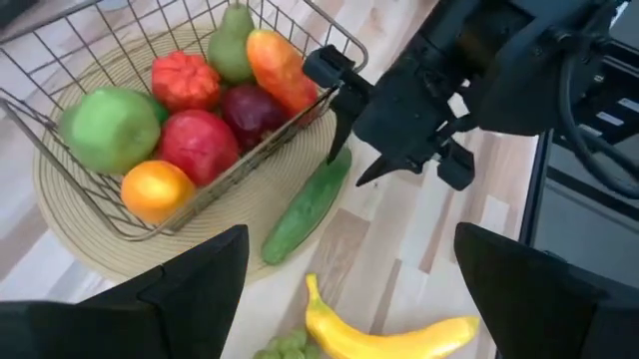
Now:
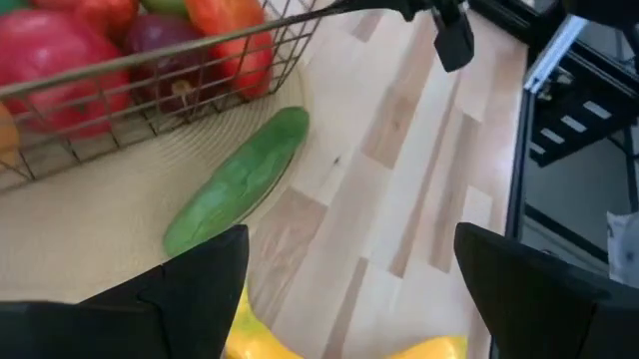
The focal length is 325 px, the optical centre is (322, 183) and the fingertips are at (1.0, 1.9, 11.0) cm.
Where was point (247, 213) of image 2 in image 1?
[312, 229]
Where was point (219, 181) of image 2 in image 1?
[293, 210]
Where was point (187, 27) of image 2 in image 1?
[261, 92]
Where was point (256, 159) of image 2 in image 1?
[316, 192]
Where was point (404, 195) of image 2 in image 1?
[431, 208]
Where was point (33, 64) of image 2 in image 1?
[190, 148]
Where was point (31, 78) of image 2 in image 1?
[189, 156]
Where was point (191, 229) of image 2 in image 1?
[278, 244]
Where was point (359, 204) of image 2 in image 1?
[394, 218]
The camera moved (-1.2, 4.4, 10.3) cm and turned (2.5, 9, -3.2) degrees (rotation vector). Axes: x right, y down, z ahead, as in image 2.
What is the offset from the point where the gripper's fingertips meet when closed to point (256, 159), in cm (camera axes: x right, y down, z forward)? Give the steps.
Match in image 1: (316, 192)
Lens distortion: small
Corrected for the turn = (316, 192) rotated by (-2.5, -9, 3.2) degrees = (263, 205)
Shift in y = 205 - 159 = 46 px
Pixels from centre = 205 - 183 = 22 px
Depth = (focal length · move down - pixels from centre · move ahead) / shift = (325 · 4.4 - 22 · 10.3) / 46 = (1430 - 226.6) / 46 = 1203.4 / 46 = 26.2 cm
Right of the camera = (x - centre x) · depth / focal length = (256 - 322) · 26.2 / 325 = -5.3 cm
Down from the camera = (y - centre y) · depth / focal length = (159 - 183) · 26.2 / 325 = -1.9 cm
Offset = (right, down, depth) - fingertips = (-5.3, -1.9, 26.2) - (1.0, 1.9, 11.0) = (-6.3, -3.8, 15.2) cm
Between the fingers? no
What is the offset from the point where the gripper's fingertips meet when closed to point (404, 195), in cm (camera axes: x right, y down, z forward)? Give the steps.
Match in image 1: (431, 208)
Lens distortion: small
Corrected for the turn = (431, 208) rotated by (-2.5, -9, 3.2) degrees = (375, 226)
Shift in y = 226 - 195 = 31 px
Pixels from centre = 226 - 183 = 43 px
Depth = (focal length · move down - pixels from centre · move ahead) / shift = (325 · 4.4 - 43 · 10.3) / 31 = (1430 - 442.9) / 31 = 987.1 / 31 = 31.8 cm
Right of the camera = (x - centre x) · depth / focal length = (404 - 322) · 31.8 / 325 = 8.0 cm
Down from the camera = (y - centre y) · depth / focal length = (195 - 183) · 31.8 / 325 = 1.2 cm
Offset = (right, down, depth) - fingertips = (8.0, 1.2, 31.8) - (1.0, 1.9, 11.0) = (7.0, -0.7, 20.8) cm
Between the fingers? no
